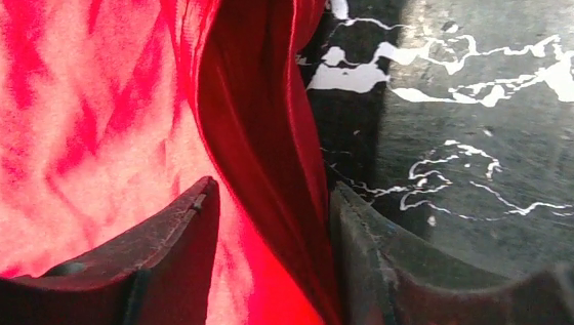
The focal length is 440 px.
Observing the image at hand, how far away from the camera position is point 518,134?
0.505 ft

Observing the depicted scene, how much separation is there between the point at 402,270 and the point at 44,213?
0.218 m

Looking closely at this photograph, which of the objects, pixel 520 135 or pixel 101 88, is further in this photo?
pixel 101 88

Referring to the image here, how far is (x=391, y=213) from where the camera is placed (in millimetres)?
177

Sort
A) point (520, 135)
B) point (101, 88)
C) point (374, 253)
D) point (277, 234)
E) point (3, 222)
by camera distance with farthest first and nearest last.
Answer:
point (3, 222) > point (101, 88) > point (520, 135) > point (277, 234) > point (374, 253)

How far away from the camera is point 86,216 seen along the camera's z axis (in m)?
0.231

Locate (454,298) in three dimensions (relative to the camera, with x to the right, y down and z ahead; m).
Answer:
(0.018, 0.014, 0.048)

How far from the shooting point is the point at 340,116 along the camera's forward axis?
176 mm

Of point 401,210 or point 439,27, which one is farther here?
point 401,210

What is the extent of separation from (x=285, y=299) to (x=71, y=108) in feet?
0.456

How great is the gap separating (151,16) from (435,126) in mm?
128

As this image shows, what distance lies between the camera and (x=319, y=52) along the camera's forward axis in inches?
6.81

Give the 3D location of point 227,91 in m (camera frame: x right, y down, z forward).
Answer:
(-0.016, -0.019, 0.119)

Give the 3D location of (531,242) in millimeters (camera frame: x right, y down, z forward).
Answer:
(87, 28, 160)

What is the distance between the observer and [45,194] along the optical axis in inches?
9.12

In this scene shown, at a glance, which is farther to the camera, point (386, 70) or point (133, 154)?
point (133, 154)

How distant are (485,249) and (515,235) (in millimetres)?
12

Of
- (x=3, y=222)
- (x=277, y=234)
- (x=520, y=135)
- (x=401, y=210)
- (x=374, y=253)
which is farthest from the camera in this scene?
(x=3, y=222)

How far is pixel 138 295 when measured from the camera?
7.2 centimetres

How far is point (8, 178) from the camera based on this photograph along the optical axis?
9.12 inches

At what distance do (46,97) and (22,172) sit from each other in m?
0.043

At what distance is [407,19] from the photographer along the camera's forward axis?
0.519 ft

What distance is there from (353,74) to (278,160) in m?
0.056
